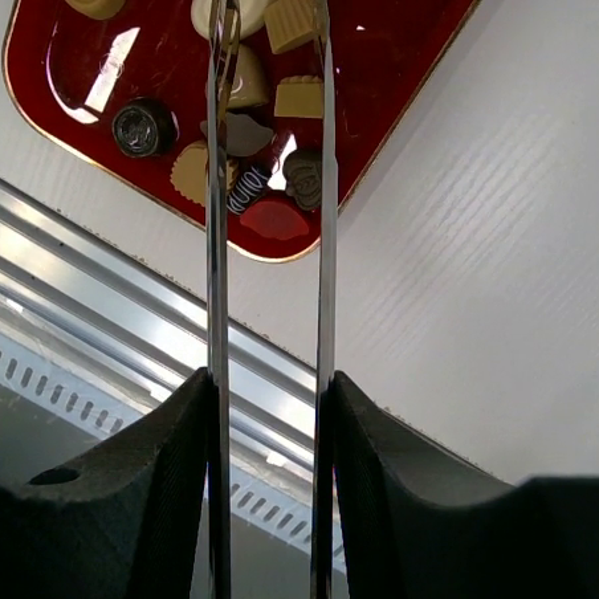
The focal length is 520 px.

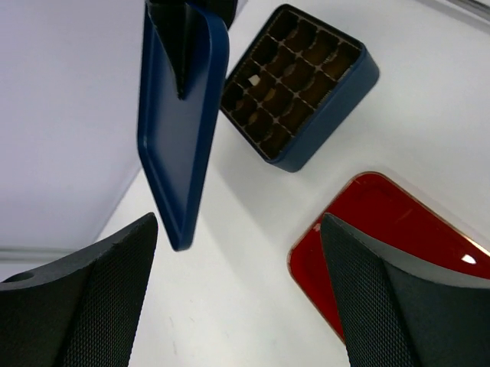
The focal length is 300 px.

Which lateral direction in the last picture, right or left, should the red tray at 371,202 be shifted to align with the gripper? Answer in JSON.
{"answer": "left"}
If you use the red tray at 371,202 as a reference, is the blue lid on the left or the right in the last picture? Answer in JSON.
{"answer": "left"}
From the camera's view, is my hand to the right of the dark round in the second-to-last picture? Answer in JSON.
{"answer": true}
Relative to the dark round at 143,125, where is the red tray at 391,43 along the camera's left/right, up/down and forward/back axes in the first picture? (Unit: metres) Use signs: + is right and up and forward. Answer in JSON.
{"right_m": 0.111, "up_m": 0.029, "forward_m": -0.017}
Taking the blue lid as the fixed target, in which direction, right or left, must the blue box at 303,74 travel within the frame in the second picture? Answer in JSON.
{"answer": "left"}
